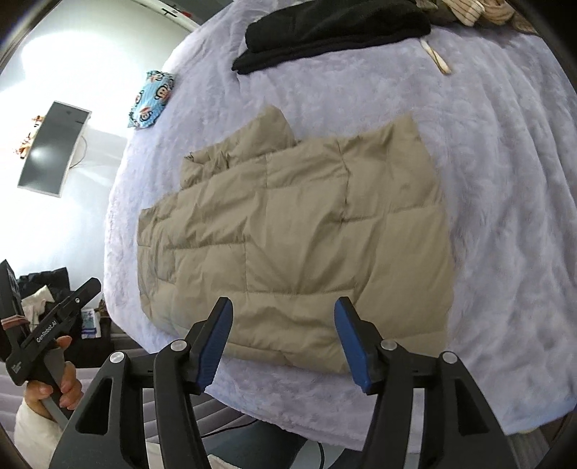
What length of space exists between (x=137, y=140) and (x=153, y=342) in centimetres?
89.0

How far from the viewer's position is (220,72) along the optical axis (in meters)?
0.46

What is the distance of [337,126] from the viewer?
0.26 m

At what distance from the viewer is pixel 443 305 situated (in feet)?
0.50

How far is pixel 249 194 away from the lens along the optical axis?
9.63 inches

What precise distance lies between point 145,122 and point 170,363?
996 mm

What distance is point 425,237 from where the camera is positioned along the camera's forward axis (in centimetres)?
16.3

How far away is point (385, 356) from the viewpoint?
0.07 m

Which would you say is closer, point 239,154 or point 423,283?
point 423,283

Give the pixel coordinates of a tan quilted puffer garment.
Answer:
(295, 234)

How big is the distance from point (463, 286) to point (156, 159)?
2.601ft

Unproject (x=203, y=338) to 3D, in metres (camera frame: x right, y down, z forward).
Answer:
(-0.033, 0.037, 0.080)

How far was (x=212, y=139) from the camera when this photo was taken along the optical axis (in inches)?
16.52

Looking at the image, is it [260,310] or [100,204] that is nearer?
[260,310]

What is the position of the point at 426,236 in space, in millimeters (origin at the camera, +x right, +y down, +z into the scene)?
(122, -8, 163)

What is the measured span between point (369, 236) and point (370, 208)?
0.084 feet

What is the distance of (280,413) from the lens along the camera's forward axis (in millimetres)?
257

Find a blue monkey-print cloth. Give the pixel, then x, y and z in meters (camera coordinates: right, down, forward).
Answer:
[150, 99], at (-0.525, -0.580, 0.614)

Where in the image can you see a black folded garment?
(332, 32)

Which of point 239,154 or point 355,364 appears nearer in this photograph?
point 355,364
